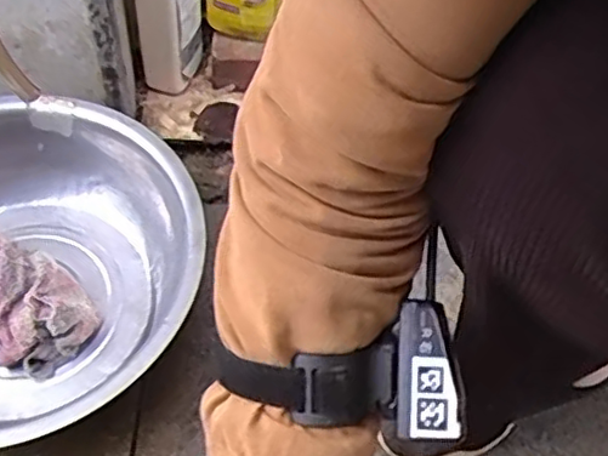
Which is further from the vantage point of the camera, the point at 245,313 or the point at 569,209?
the point at 245,313

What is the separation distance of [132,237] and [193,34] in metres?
0.25

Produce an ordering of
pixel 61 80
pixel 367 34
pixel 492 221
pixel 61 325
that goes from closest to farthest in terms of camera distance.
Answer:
pixel 367 34
pixel 492 221
pixel 61 325
pixel 61 80

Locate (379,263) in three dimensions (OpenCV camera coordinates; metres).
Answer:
(0.036, 0.017, 0.353)

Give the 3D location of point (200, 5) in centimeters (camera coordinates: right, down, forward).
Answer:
(-12.0, -25.8, 85.6)

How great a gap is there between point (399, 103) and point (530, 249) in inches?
3.23

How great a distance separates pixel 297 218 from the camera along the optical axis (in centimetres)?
33.0

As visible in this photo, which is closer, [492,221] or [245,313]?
[492,221]

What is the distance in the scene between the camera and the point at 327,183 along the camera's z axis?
0.33 meters

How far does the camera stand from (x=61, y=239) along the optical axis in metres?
0.76

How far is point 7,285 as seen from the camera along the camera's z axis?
0.65 metres

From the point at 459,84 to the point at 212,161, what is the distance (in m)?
0.58

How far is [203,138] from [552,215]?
603 millimetres

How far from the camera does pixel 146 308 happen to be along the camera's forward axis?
28.33 inches

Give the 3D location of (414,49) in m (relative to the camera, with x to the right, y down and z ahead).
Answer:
(0.042, -0.068, 0.282)

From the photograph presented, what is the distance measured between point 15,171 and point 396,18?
57.8cm

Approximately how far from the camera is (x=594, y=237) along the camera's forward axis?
0.29 metres

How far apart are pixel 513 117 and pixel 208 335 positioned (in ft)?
1.60

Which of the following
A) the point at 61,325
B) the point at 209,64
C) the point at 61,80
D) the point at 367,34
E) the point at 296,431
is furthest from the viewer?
the point at 209,64

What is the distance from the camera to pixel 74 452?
635mm

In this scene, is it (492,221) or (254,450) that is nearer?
(492,221)

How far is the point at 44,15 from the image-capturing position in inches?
28.58

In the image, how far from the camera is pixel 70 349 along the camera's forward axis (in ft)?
2.22
